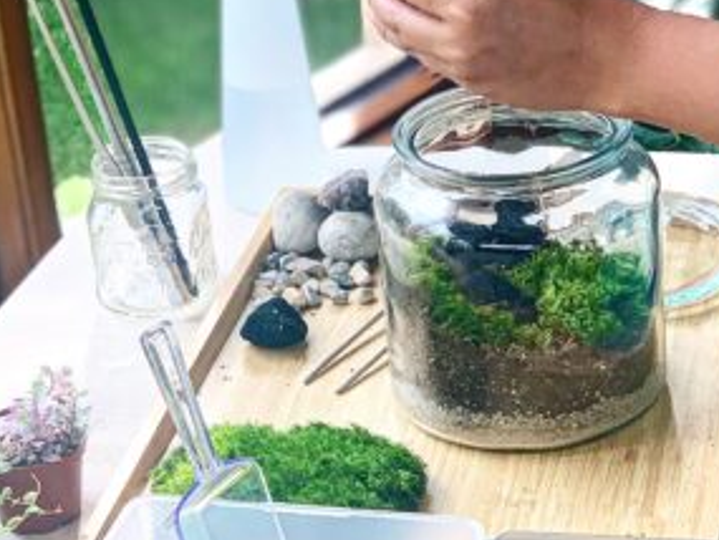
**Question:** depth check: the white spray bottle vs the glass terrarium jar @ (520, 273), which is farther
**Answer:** the white spray bottle

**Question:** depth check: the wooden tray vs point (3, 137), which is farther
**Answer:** point (3, 137)

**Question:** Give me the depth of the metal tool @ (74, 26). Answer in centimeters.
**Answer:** approx. 172 centimetres

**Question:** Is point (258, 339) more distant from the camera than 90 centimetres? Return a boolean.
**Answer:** true

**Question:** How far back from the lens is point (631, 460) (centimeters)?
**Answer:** approx. 164 centimetres

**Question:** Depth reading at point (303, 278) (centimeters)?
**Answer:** approx. 184 centimetres

